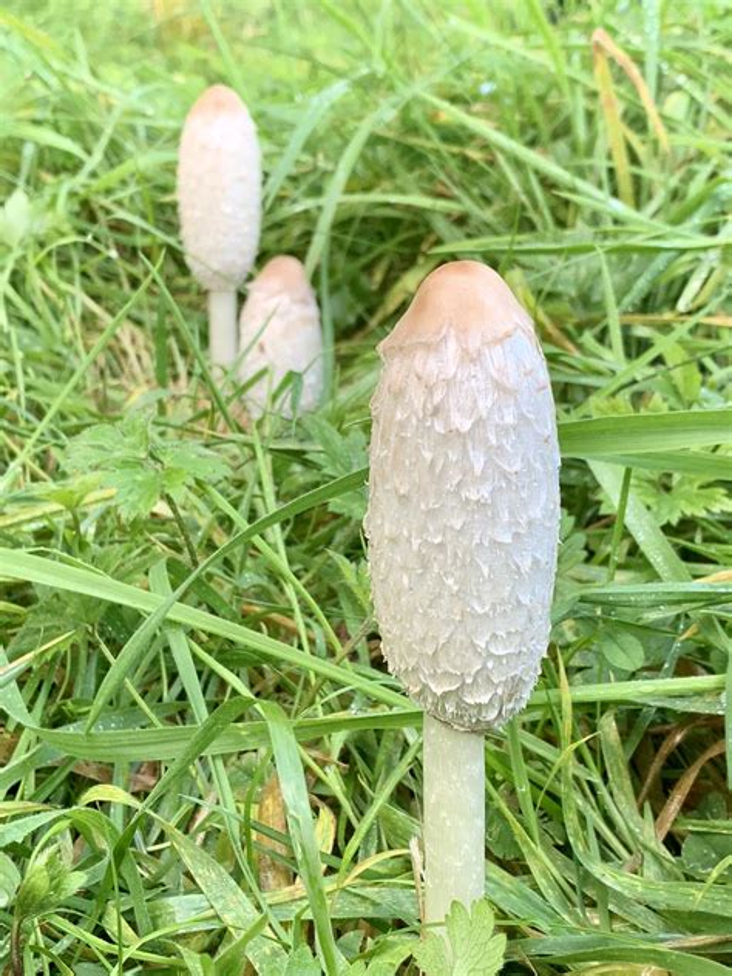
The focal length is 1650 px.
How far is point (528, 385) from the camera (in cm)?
33.2
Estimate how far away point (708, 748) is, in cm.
43.7
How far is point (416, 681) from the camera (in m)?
0.351
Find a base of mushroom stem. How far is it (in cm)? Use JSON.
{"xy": [453, 817], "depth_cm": 37.2}
